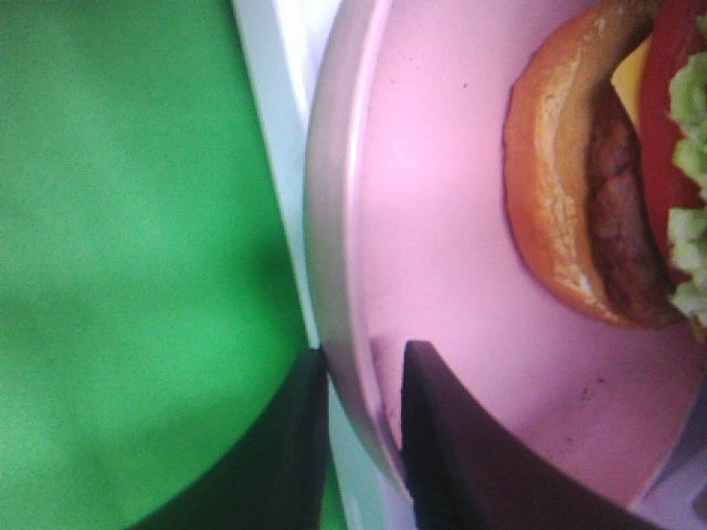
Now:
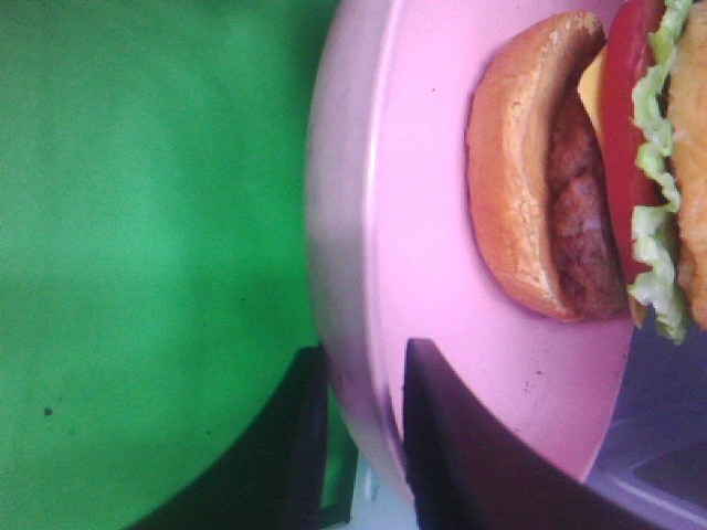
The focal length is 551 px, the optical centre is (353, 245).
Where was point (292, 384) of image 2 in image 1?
on the gripper
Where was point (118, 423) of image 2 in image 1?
out of view
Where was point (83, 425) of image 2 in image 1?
out of view
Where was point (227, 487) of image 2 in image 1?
on the gripper
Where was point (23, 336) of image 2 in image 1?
out of view
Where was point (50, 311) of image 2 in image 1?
out of view
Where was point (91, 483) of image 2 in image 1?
out of view
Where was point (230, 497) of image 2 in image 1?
on the gripper
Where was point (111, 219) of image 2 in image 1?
out of view
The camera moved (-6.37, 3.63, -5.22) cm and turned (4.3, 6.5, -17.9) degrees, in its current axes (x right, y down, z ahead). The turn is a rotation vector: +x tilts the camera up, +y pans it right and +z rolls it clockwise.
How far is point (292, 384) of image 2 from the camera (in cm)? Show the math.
In image 1: it moves with the camera, so can't triangulate
Depth: about 10.0 cm
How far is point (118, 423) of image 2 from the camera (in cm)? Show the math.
In image 1: out of view, so can't triangulate
Depth: about 18.9 cm
